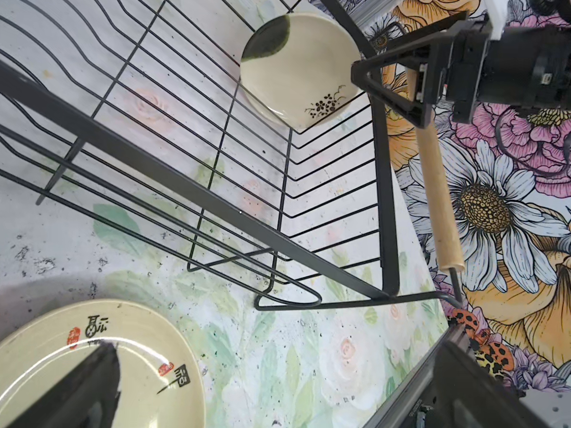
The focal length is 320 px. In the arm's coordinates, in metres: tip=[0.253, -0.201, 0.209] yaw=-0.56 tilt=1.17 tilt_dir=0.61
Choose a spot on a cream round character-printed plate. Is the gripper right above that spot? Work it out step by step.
Cream round character-printed plate: at (158, 423)
Spot straight below the gripper: (77, 381)
Offset right in the picture ≈ 0.054 m
Offset up in the picture ≈ -0.024 m
Picture right, in the arm's axes = (cos(yaw), sin(yaw)) = (cos(-0.56), sin(-0.56)) = (0.847, -0.531)
Picture up, in the arm's axes = (-sin(yaw), cos(yaw)) = (0.531, 0.847)
Move = offset right × picture right + offset up × picture up = 0.054 × (0.847, -0.531) + (-0.024) × (0.531, 0.847) = (0.033, -0.049) m
Goal = tip + move = (0.253, -0.201) + (0.033, -0.049) = (0.286, -0.250) m
Distance to move = √(0.033² + (-0.049)²) = 0.059 m
Lined up (within 0.02 m)? 0.059 ≥ 0.02, so no
